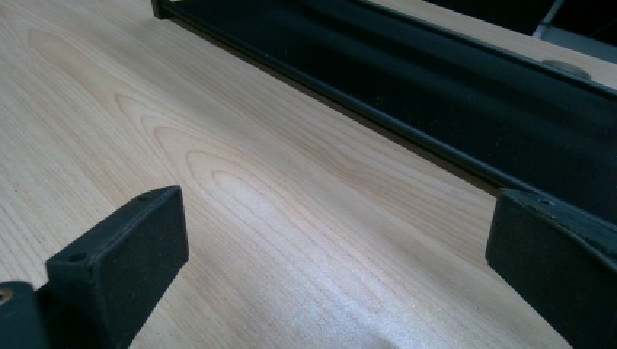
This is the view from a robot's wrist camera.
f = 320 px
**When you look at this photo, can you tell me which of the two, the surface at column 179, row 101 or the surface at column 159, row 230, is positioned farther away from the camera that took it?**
The surface at column 179, row 101.

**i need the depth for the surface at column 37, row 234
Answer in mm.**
Around 157 millimeters.

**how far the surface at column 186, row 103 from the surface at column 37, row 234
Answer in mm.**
Around 129 millimeters.

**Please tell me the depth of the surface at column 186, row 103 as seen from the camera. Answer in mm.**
Around 245 millimeters.

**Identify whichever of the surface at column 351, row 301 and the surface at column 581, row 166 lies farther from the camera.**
The surface at column 581, row 166.

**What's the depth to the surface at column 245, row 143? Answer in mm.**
Around 219 millimeters.

